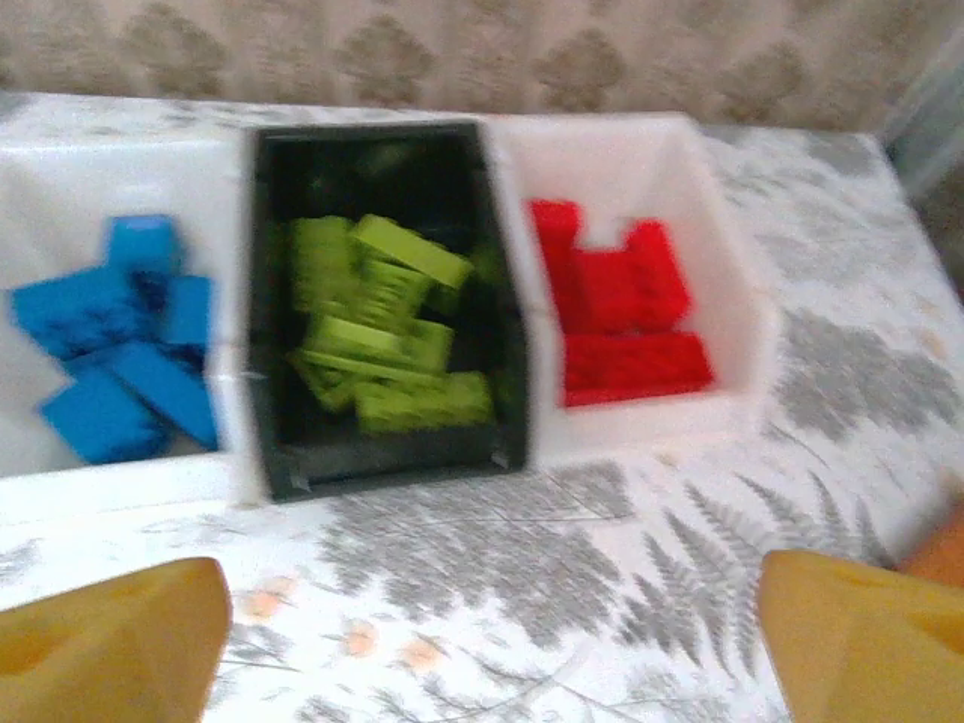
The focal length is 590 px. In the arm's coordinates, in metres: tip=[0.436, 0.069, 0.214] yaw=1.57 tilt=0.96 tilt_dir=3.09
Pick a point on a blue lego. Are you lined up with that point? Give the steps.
Blue lego: at (109, 428)
Spot straight below the gripper: (456, 655)
Offset right in the picture: about -0.159 m
Offset up in the picture: about 0.090 m
Picture right, in the arm's axes = (cos(yaw), sin(yaw)) = (cos(1.57), sin(1.57)) = (0.001, 1.000)
Picture up, in the arm's axes = (-sin(yaw), cos(yaw)) = (-1.000, 0.001)
Move = offset right * picture right + offset up * picture up = -0.159 * (0.001, 1.000) + 0.090 * (-1.000, 0.001) = (-0.090, -0.159) m
Goal = tip + move = (0.436, 0.069) + (-0.090, -0.159) = (0.346, -0.090) m
Length of the move = sqrt((-0.090)^2 + (-0.159)^2) = 0.183 m
Lined up (within 0.02 m)? 0.183 >= 0.02, so no
